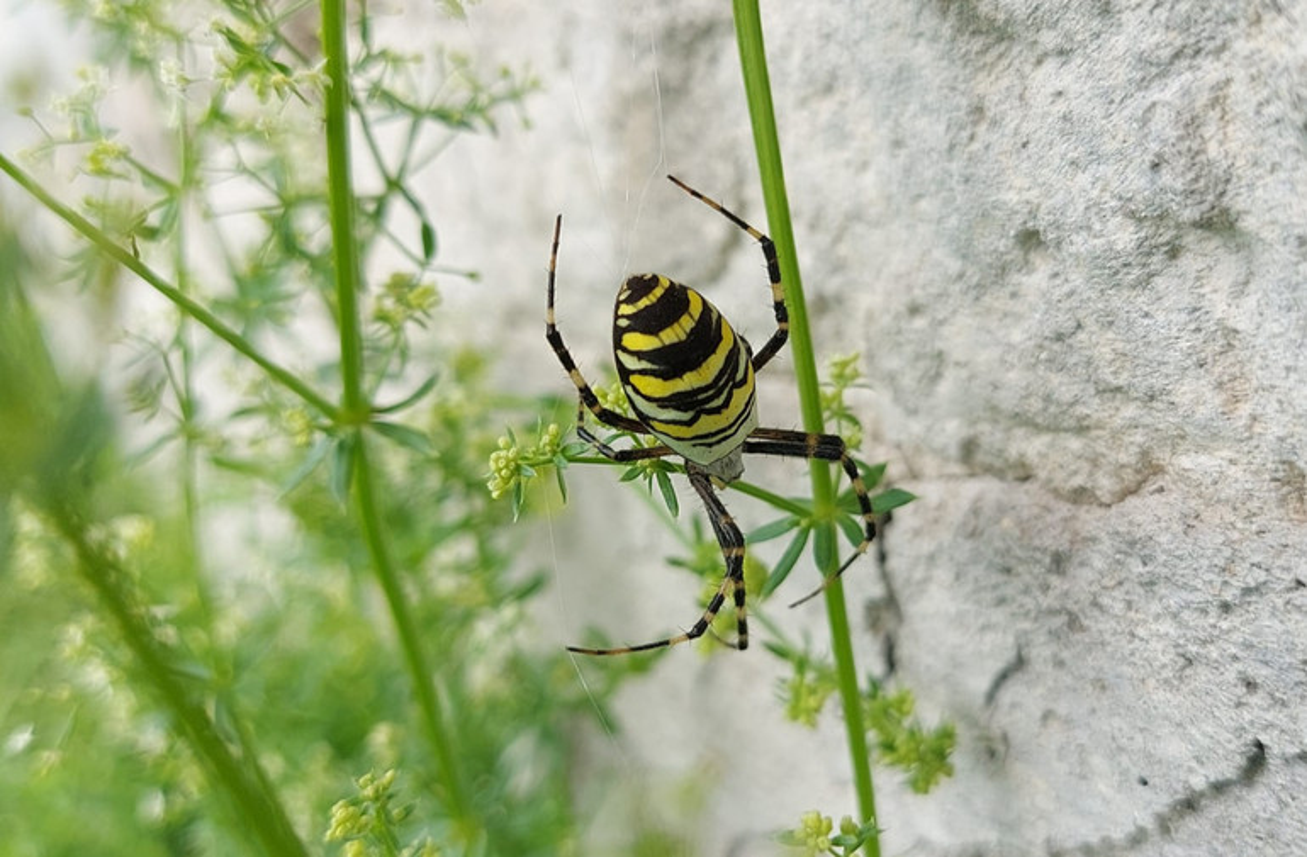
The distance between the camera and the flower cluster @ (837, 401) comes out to 12.0 cm.
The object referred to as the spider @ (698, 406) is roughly 3.6 cm long.
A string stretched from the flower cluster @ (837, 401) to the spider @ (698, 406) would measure 1.1 cm.
